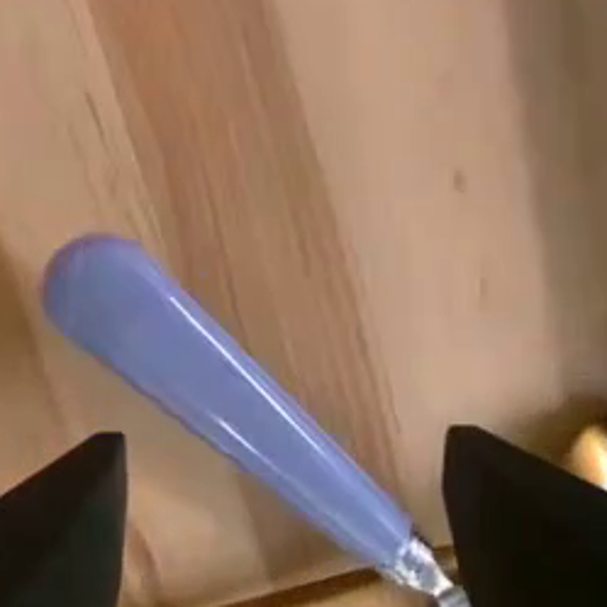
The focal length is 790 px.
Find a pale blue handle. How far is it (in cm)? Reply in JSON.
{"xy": [120, 305], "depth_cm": 12.9}
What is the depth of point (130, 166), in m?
0.134
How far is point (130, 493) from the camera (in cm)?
15.2
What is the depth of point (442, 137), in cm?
14.5
